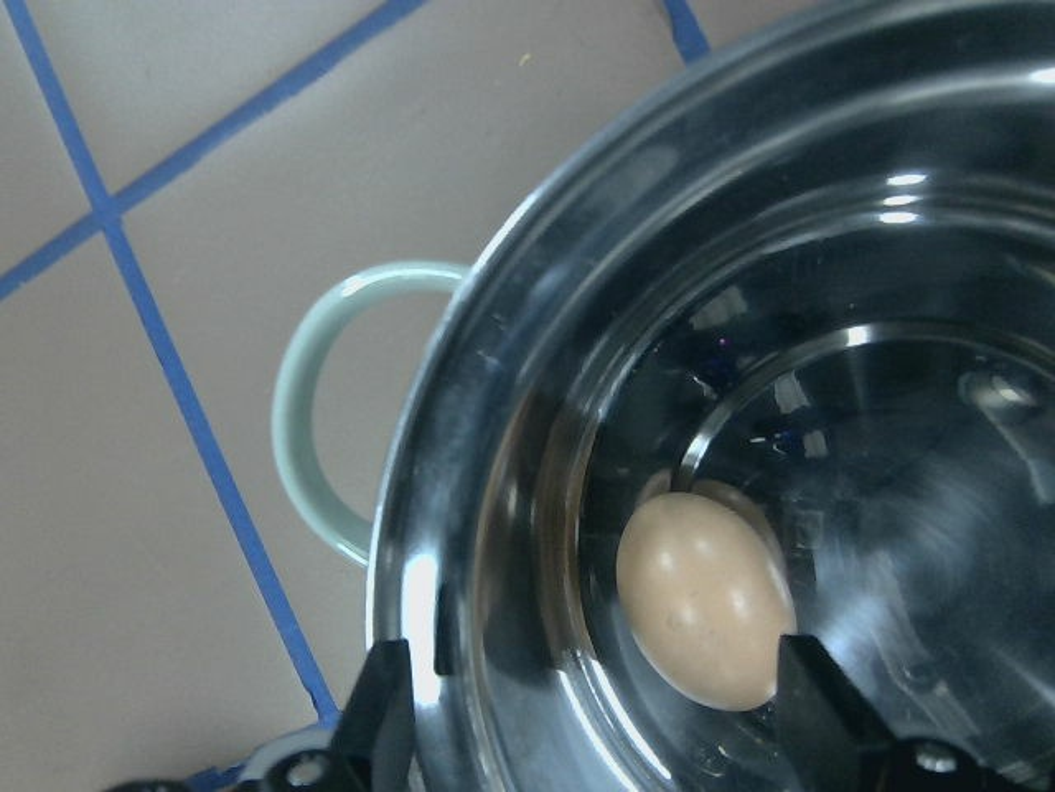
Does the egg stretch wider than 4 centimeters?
yes
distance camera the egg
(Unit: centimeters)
21.0 centimeters
